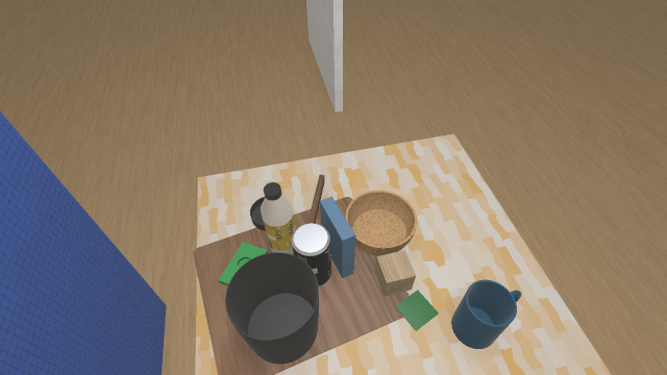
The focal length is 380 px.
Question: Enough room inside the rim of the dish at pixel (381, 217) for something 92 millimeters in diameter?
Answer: Yes.

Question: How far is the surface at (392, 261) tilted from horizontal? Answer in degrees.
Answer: 0

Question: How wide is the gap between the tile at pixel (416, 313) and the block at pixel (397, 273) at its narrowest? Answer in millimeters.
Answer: 7

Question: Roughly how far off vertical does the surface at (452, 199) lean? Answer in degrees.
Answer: 90

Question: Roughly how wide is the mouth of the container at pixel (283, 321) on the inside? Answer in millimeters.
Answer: 135

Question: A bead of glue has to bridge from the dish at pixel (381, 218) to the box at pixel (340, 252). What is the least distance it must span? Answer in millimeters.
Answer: 21

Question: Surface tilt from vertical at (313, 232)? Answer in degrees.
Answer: 90

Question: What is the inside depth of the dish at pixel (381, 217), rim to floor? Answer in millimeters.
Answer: 46

